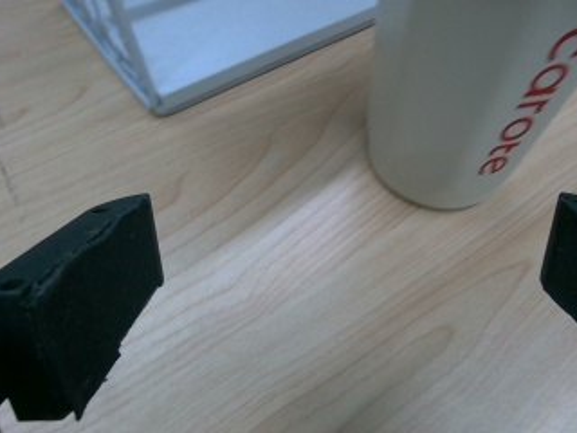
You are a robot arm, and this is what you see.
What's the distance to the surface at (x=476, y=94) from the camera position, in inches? 4.8 inches
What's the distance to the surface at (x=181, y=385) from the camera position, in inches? 5.6 inches
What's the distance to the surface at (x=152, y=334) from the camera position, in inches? 6.0 inches
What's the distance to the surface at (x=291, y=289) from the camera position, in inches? 6.3 inches
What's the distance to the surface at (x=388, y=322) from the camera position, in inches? 5.9 inches
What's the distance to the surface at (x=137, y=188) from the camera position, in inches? 7.5 inches
